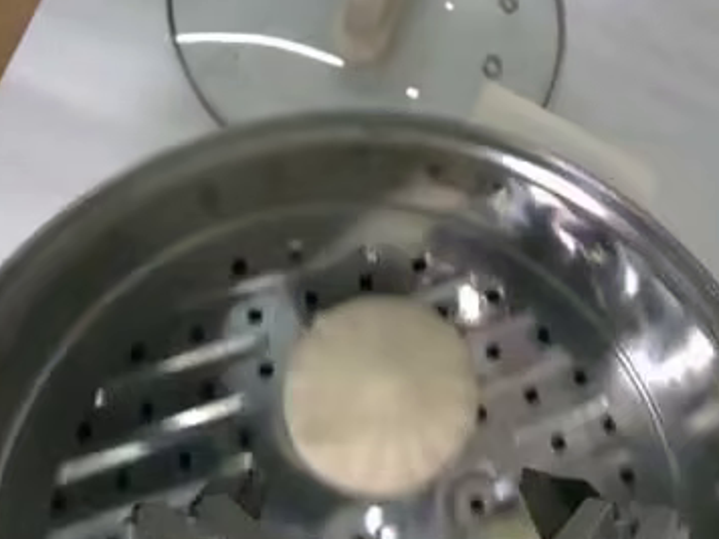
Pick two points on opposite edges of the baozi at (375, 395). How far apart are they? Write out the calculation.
Actual size ≈ 8.0 cm
Endpoints: (365, 500), (385, 293)
Apparent size = √((385 − 365)² + (500 − 293)²) = 208 px
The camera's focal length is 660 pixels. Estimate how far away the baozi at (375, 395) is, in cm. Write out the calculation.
Distance = focal length × actual size ÷ apparent size = 660 × 8.0 ÷ 208 = 25.4 cm
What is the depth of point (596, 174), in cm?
24.8
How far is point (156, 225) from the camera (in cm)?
23.2
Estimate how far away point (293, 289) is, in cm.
27.9
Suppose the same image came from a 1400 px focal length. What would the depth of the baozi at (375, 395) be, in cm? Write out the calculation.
Distance = focal length × actual size ÷ apparent size = 1400 × 8.0 ÷ 208 = 53.8 cm
